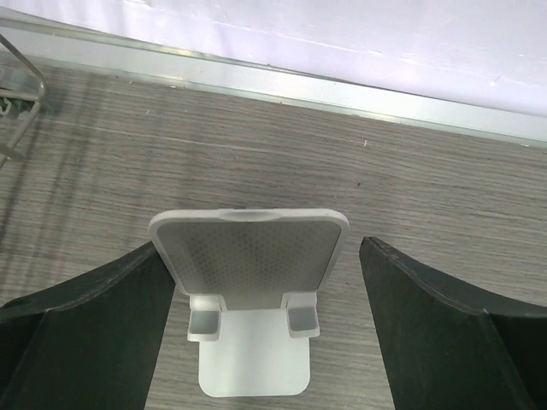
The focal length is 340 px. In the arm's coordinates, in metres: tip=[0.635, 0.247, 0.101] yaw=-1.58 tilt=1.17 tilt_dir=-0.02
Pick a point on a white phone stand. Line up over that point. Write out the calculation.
White phone stand: at (249, 283)
Spot straight below the gripper: (268, 245)
Error right in the image ≈ -0.007 m
Error up in the image ≈ -0.017 m
Image right, in the arm's axes = (cos(yaw), sin(yaw)) = (cos(-1.58), sin(-1.58)) = (-0.009, -1.000)
Image up, in the arm's axes = (-sin(yaw), cos(yaw)) = (1.000, -0.009)
Move = error right × image right + error up × image up = -0.007 × (-0.009, -1.000) + (-0.017) × (1.000, -0.009) = (-0.017, 0.007) m
Goal = tip + move = (0.635, 0.247) + (-0.017, 0.007) = (0.618, 0.254) m
Length of the move = √((-0.017)² + 0.007²) = 0.018 m
Lined up before the move (within 0.02 m)? 0.018 < 0.02, so yes
